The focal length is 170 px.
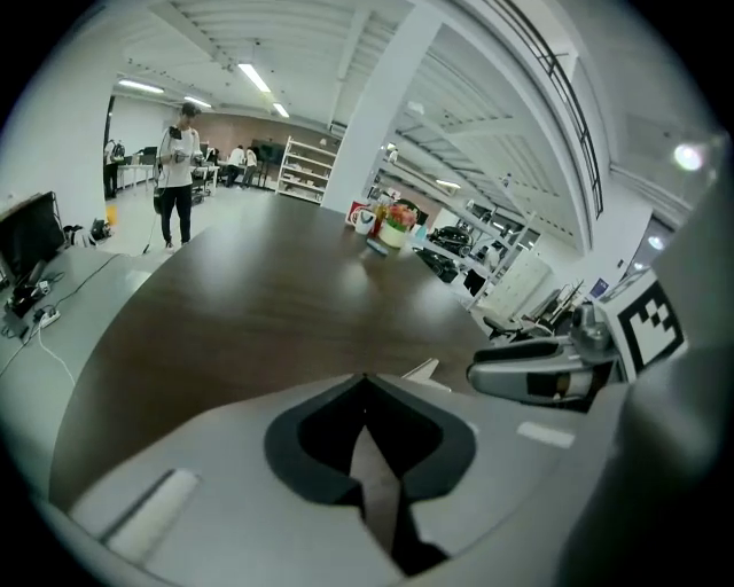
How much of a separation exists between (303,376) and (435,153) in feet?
6.43

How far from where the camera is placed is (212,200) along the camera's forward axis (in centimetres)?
234.2

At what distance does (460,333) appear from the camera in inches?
15.65

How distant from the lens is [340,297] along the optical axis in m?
0.33

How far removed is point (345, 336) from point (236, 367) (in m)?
0.15

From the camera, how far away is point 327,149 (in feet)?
12.54

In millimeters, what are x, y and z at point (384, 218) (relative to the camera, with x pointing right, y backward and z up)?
(97, -744, 346)

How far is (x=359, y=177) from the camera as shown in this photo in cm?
91.1

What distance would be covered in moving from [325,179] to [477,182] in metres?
4.13

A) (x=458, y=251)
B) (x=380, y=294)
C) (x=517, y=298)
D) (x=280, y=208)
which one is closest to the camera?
(x=380, y=294)

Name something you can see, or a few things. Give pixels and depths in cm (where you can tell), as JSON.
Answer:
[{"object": "long dark table", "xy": [265, 311], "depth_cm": 23.3}, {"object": "metal clip", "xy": [423, 370], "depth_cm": 26.1}, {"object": "person", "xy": [178, 173]}]

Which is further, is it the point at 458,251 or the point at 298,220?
the point at 458,251

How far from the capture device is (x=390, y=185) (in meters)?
4.59

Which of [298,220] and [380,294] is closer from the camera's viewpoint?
[380,294]

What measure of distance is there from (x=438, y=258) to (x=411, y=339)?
1823 millimetres

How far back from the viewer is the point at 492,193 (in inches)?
57.02

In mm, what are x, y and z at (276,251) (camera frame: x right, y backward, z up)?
(-198, -366, 98)

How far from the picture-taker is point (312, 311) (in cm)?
27.3
